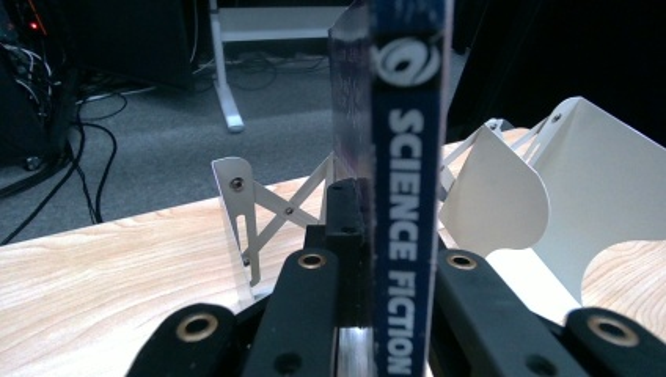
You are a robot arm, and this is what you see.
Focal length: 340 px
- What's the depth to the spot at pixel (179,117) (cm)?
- Somewhere near 156.7 cm.
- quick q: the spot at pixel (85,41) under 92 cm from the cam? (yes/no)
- No
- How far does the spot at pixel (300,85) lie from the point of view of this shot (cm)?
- Depth: 188.9 cm.
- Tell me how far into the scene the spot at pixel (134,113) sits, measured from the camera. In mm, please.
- That's 1547 mm.
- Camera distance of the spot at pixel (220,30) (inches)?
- Around 62.0 in.
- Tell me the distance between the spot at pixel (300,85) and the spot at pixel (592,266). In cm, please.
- Roughly 170.4 cm.
